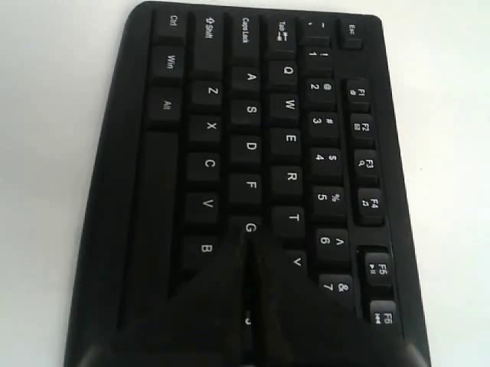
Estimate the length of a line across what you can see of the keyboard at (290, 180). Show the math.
Real span ~ 14.2 cm
Edges: (91, 184), (403, 178)
Span in the image = sqrt((403 - 91)**2 + (184 - 178)**2) = 312 px
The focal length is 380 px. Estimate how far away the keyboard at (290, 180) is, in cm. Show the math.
Depth = focal length * real span / span in the image = 380 * 14.2 / 312 = 17.3 cm
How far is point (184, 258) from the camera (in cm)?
15.4
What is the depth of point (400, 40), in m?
0.228
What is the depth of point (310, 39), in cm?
19.7
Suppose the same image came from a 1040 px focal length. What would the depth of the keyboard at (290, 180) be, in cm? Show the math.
Depth = focal length * real span / span in the image = 1040 * 14.2 / 312 = 47.3 cm
